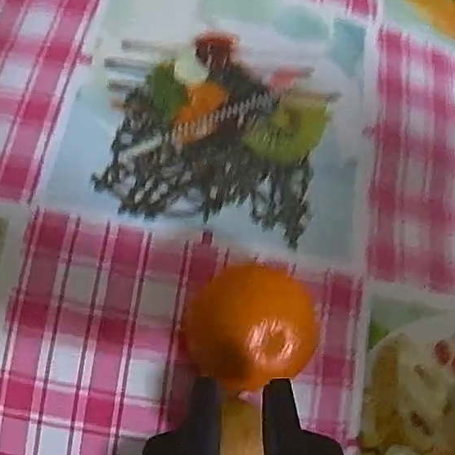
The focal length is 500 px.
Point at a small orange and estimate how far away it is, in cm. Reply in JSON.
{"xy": [252, 324], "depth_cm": 13.9}
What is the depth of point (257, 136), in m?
0.190
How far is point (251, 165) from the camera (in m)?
0.187
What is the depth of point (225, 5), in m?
0.199
